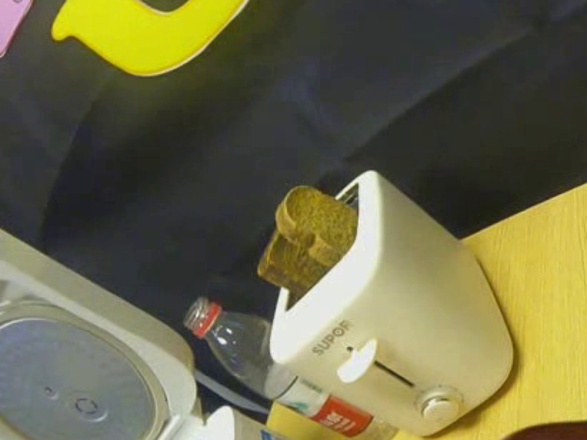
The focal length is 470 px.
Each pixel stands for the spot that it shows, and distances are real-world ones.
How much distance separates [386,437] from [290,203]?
25.2cm

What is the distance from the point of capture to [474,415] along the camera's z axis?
0.312 metres

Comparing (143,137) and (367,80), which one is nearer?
(367,80)

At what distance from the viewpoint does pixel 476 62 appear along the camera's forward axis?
1.502ft

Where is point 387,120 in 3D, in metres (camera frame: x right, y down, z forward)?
(0.102, -0.135, 0.536)

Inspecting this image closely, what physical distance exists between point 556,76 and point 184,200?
523 mm

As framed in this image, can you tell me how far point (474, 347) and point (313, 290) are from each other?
0.394 ft

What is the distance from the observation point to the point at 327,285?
0.300 m

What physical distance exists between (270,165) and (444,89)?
248 mm

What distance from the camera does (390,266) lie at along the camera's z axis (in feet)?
0.904

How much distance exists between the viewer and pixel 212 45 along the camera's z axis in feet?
1.824

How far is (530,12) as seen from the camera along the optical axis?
1.318 ft

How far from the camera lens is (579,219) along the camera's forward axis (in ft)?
1.241

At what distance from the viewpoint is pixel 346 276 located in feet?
0.942

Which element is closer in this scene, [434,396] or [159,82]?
[434,396]

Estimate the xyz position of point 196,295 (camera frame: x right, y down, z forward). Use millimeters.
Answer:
(-173, 131, 782)

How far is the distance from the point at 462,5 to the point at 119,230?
0.613 meters

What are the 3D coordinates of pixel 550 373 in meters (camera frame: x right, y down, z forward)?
(0.183, 0.126, 0.277)

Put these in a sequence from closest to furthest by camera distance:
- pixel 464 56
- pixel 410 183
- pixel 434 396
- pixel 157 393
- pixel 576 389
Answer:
pixel 576 389 → pixel 434 396 → pixel 157 393 → pixel 464 56 → pixel 410 183

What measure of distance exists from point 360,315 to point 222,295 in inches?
20.87

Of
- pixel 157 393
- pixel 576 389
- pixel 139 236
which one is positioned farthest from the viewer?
pixel 139 236

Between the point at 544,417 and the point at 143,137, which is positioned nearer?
the point at 544,417

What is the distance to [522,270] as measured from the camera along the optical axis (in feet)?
1.301
